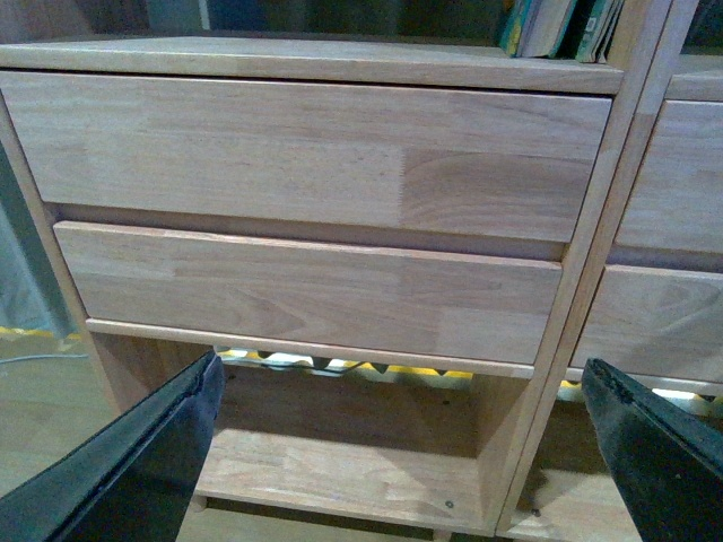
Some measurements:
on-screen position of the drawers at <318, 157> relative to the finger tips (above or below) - above
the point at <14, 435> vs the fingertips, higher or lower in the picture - lower
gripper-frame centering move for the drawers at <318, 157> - left: 47 mm; down: 42 mm
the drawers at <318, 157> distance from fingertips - 339 mm
